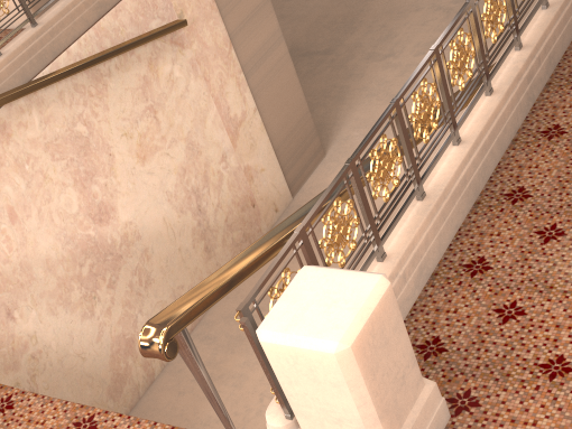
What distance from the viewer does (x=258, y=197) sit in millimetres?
10565

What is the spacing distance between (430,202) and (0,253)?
4.33 meters

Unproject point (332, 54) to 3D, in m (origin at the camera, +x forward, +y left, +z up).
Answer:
(13.59, -0.63, 2.12)

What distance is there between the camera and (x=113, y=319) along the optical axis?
8904 mm

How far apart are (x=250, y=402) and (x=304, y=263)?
1.88 metres

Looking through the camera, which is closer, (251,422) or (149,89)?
(251,422)

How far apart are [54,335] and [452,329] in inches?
192

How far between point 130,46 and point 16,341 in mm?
2636

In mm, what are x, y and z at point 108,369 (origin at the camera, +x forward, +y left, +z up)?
(8868, 1594, -1389)

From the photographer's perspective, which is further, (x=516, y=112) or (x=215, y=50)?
(x=215, y=50)

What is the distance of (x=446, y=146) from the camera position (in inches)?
191

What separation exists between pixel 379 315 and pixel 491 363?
894 mm

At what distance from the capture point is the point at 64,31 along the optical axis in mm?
8326

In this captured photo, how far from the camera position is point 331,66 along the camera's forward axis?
525 inches

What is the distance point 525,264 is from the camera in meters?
4.48

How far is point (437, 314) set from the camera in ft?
14.4

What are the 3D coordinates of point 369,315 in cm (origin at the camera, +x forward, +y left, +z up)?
(334, -28, -34)

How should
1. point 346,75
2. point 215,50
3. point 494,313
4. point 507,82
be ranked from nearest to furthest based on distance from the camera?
point 494,313
point 507,82
point 215,50
point 346,75

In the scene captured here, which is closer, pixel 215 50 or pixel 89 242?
pixel 89 242

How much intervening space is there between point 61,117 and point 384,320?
546cm

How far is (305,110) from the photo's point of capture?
441 inches

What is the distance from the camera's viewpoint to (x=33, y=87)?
25.6 feet

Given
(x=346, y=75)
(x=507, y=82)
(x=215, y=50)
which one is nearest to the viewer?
(x=507, y=82)
